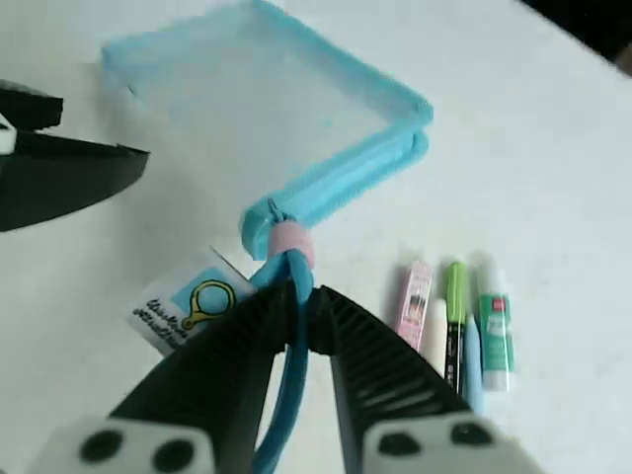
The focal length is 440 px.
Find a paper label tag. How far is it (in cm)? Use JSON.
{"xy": [188, 306], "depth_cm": 12.9}
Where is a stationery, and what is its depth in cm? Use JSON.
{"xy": [453, 317], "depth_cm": 29.8}
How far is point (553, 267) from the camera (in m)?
0.327
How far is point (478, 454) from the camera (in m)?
0.073
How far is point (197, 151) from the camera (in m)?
0.319
